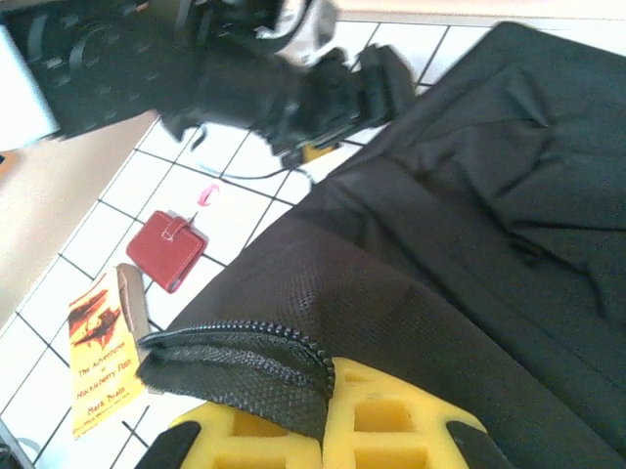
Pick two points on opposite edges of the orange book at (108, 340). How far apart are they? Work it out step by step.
Physical size ≈ 16.9 cm
Opposite edges: (106, 272), (112, 415)
Size in pixels = sqrt((112 - 106)^2 + (415 - 272)^2) = 143 px
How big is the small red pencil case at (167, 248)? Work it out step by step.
Physical size ≈ 8.3 cm
Opposite edges: (147, 274), (189, 221)
Size in pixels = sqrt((189 - 147)^2 + (274 - 221)^2) = 68 px
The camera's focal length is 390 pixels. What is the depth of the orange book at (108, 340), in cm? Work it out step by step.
Depth = focal length * physical size / size in pixels = 390 * 16.9 / 143 = 46.1 cm
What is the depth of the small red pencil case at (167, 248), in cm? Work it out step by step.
Depth = focal length * physical size / size in pixels = 390 * 8.3 / 68 = 47.6 cm
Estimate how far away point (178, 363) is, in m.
0.07
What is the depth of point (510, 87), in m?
0.33
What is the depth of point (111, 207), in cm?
58.5
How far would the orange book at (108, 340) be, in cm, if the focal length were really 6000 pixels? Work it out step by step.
Depth = focal length * physical size / size in pixels = 6000 * 16.9 / 143 = 709.1 cm
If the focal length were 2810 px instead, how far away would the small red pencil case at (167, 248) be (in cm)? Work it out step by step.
Depth = focal length * physical size / size in pixels = 2810 * 8.3 / 68 = 343.0 cm
